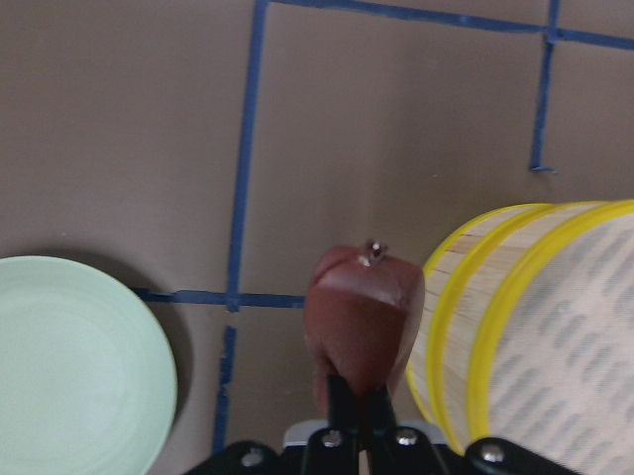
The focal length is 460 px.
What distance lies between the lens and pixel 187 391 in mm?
365

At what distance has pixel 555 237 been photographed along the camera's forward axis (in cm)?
26.7

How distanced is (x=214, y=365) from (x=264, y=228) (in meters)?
0.117

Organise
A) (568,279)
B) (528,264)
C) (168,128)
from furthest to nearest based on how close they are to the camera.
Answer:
(168,128), (568,279), (528,264)

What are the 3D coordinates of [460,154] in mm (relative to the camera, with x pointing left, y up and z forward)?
(-122, 73, 397)

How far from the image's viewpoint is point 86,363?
344 mm

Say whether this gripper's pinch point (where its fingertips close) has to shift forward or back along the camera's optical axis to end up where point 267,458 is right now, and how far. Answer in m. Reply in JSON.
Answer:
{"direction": "back", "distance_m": 0.053}

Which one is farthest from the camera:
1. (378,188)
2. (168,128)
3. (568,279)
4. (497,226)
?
(378,188)

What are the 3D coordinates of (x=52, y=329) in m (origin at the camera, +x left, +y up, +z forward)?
(0.197, -0.066, 0.338)

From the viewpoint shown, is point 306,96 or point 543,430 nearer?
point 543,430

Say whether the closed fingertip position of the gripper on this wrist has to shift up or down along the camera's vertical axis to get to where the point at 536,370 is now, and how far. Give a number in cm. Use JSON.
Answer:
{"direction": "down", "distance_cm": 2.6}

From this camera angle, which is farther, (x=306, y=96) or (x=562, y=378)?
(x=306, y=96)

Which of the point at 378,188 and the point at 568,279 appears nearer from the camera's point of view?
the point at 568,279

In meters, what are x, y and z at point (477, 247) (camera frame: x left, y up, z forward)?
(-0.107, -0.006, 0.310)

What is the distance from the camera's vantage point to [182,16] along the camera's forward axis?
0.354 meters

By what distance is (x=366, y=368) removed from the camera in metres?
0.152

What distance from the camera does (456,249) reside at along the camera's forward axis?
357 millimetres

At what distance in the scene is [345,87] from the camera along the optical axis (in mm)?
378

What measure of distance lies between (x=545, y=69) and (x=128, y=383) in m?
0.440

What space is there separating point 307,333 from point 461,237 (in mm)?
243

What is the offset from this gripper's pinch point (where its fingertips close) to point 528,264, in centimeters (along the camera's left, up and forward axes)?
(-10.6, 4.3, 10.1)

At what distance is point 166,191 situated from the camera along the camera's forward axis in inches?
14.00

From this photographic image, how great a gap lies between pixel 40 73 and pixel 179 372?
24.8 centimetres

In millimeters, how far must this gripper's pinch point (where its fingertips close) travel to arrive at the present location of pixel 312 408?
237

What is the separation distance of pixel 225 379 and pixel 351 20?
1.017 ft

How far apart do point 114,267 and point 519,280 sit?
0.934ft

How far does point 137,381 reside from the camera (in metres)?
0.353
